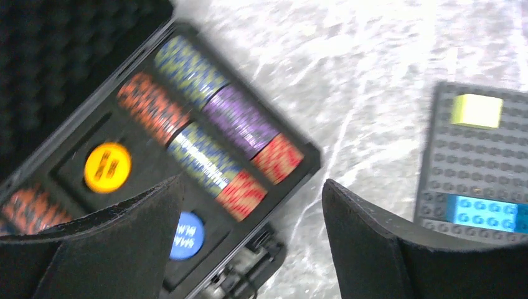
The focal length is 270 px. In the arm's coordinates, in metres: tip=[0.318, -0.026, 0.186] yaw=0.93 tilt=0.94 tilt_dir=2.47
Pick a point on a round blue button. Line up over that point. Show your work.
Round blue button: pixel (189, 237)
Spot straight below the gripper: (252, 174)
Error right in the picture ≈ -0.065 m
Error up in the picture ≈ -0.066 m
Picture right, in the arm's axes = (cos(yaw), sin(yaw)) = (cos(0.93), sin(0.93)) = (0.598, 0.802)
Picture up, in the arm's axes = (-sin(yaw), cos(yaw)) = (-0.802, 0.598)
Move = error right × picture right + error up × picture up = -0.065 × (0.598, 0.802) + (-0.066) × (-0.802, 0.598) = (0.014, -0.092) m
Goal = tip + move = (0.318, -0.026) + (0.014, -0.092) = (0.332, -0.118) m
Distance to move = √(0.014² + (-0.092)²) = 0.093 m
Lined up before moving (within 0.02 m)? 0.093 ≥ 0.02, so no
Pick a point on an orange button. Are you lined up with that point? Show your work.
Orange button: pixel (109, 162)
Spot straight below the gripper: (252, 174)
Error right in the picture ≈ -0.150 m
Error up in the picture ≈ 0.010 m
Picture right, in the arm's axes = (cos(yaw), sin(yaw)) = (cos(0.93), sin(0.93)) = (0.598, 0.802)
Picture up, in the arm's axes = (-sin(yaw), cos(yaw)) = (-0.802, 0.598)
Move = error right × picture right + error up × picture up = -0.150 × (0.598, 0.802) + 0.010 × (-0.802, 0.598) = (-0.098, -0.114) m
Goal = tip + move = (0.318, -0.026) + (-0.098, -0.114) = (0.220, -0.140) m
Distance to move = √((-0.098)² + (-0.114)²) = 0.150 m
Lined up (within 0.02 m)? 0.150 ≥ 0.02, so no
